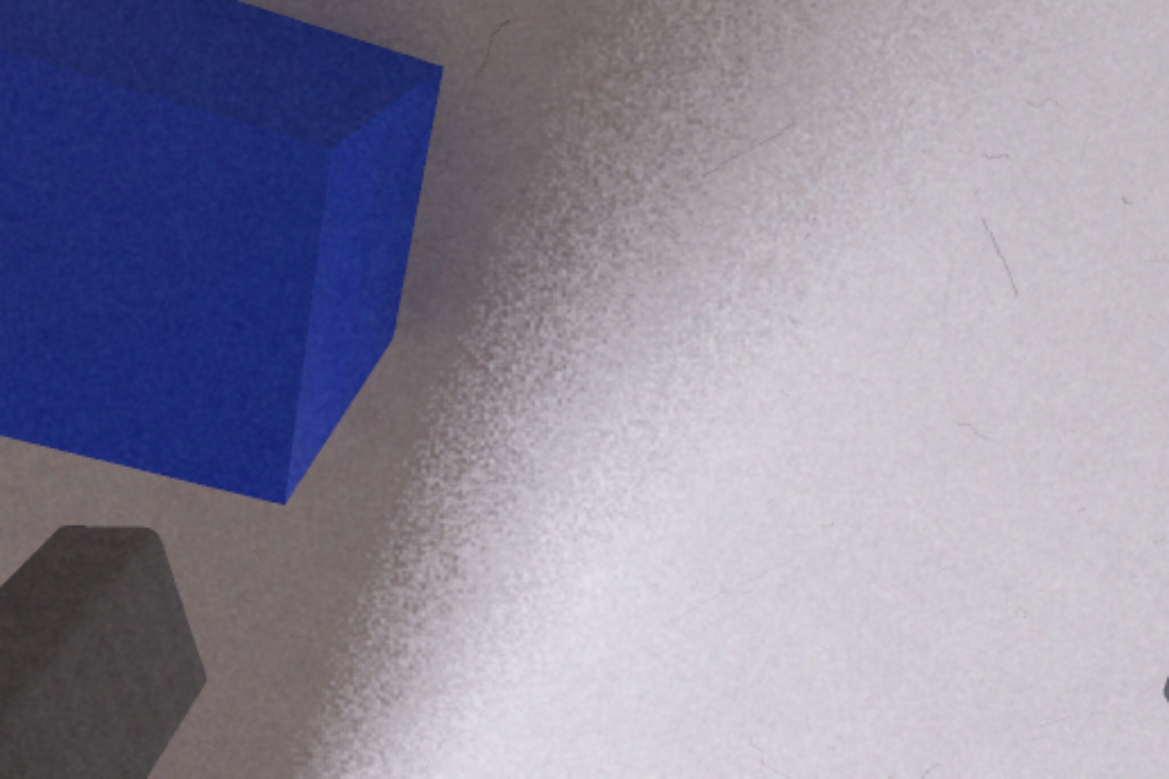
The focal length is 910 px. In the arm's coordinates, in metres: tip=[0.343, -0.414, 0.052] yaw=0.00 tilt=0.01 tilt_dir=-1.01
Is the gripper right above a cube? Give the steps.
Cube: at (180, 223)
Where the gripper would land: (688, 260)
Gap right in the image ≈ -0.053 m
Gap up in the image ≈ 0.022 m
Image right, in the arm's axes = (cos(yaw), sin(yaw)) = (cos(0.00), sin(0.00)) = (1.000, 0.000)
Image up, in the arm's axes = (-sin(yaw), cos(yaw)) = (0.000, 1.000)
Move = gap right × image right + gap up × image up = -0.053 × (1.000, 0.000) + 0.022 × (0.000, 1.000) = (-0.053, 0.022) m
Goal = tip + move = (0.343, -0.414) + (-0.053, 0.022) = (0.290, -0.392) m
Length of the move = √((-0.053)² + 0.022²) = 0.057 m
Lined up (within 0.02 m)? 0.057 ≥ 0.02, so no
